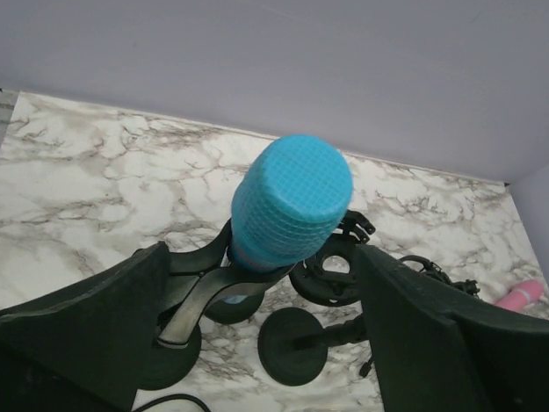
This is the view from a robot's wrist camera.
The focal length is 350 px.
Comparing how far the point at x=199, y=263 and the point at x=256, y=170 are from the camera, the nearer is the point at x=256, y=170.
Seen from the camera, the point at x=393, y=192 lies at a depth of 0.738 metres.
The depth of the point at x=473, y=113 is 0.663 metres.
